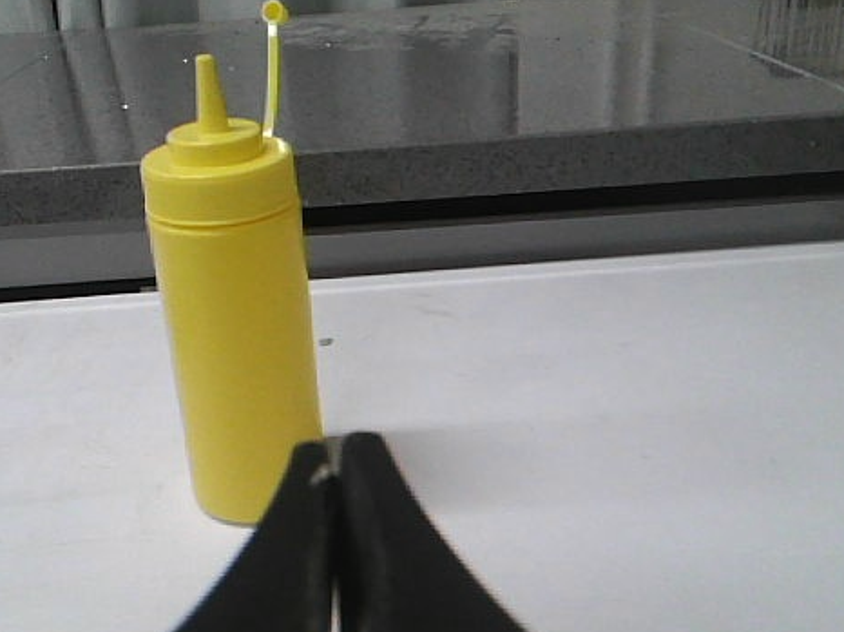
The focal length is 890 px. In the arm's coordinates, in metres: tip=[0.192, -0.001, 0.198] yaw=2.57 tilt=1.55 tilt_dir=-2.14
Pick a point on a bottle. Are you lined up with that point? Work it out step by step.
Bottle: at (223, 209)
Spot straight below the gripper: below the picture
Error right in the picture ~ -0.050 m
Error up in the picture ~ 0.220 m
Picture right, in the arm's axes = (cos(yaw), sin(yaw)) = (cos(2.57), sin(2.57)) = (-0.841, 0.541)
Picture up, in the arm's axes = (-sin(yaw), cos(yaw)) = (-0.541, -0.841)
Move = error right * picture right + error up * picture up = -0.050 * (-0.841, 0.541) + 0.220 * (-0.541, -0.841) = (-0.077, -0.212) m
Goal = tip + move = (0.192, -0.001) + (-0.077, -0.212) = (0.115, -0.213) m
Distance to move = sqrt((-0.077)**2 + (-0.212)**2) = 0.226 m
Lined up (within 0.02 m)? 0.226 >= 0.02, so no
